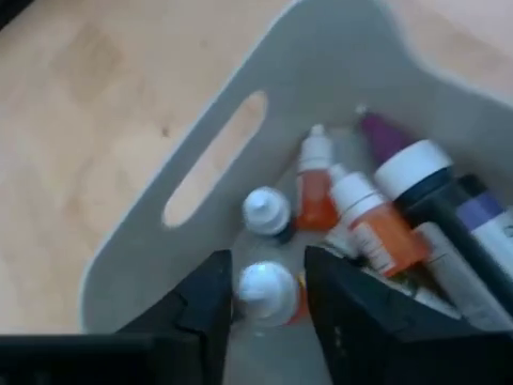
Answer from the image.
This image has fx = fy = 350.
grip width for the white cap located at (421, 159) (cm) = 1.4
sensor-to-white cap located at (421, 159) distance (cm) = 12.8
